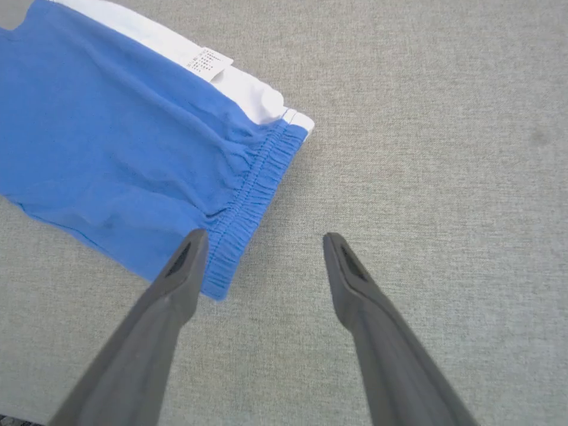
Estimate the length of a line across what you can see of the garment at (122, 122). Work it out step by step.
True size: about 15.2 cm
Opposite edges: (65, 230), (171, 32)
Apparent size = sqrt((171 - 65)^2 + (230 - 32)^2) = 225 px
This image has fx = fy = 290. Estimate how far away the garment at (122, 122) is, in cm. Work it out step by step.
Distance = focal length * true size / apparent size = 290 * 15.2 / 225 = 19.6 cm
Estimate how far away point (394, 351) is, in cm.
6.5
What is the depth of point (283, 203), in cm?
18.2
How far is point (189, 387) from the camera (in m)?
0.169
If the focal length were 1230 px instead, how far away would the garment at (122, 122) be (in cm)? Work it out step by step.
Distance = focal length * true size / apparent size = 1230 * 15.2 / 225 = 83.1 cm
